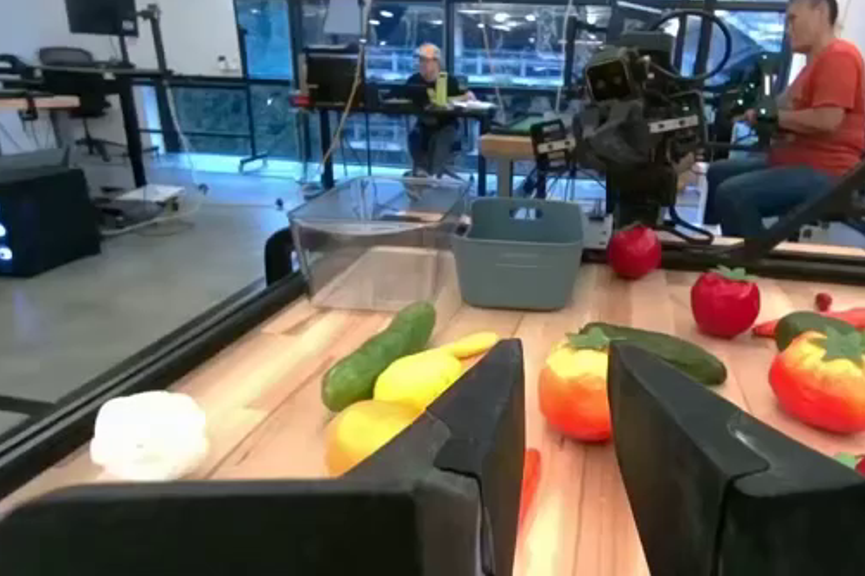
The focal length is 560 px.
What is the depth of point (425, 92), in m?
3.677
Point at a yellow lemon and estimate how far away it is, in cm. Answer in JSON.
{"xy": [373, 421], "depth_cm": 31.8}
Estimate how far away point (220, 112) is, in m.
4.709
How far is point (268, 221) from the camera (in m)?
3.913
